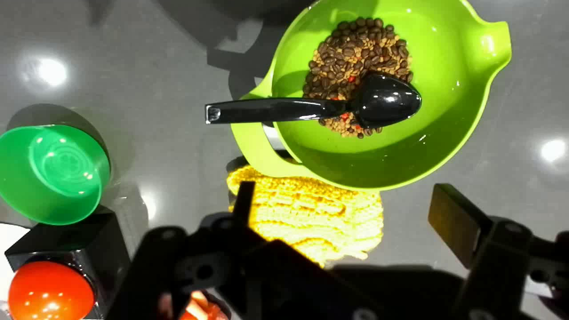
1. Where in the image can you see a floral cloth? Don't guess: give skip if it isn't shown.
skip
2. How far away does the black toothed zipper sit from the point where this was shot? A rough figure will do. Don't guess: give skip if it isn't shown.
skip
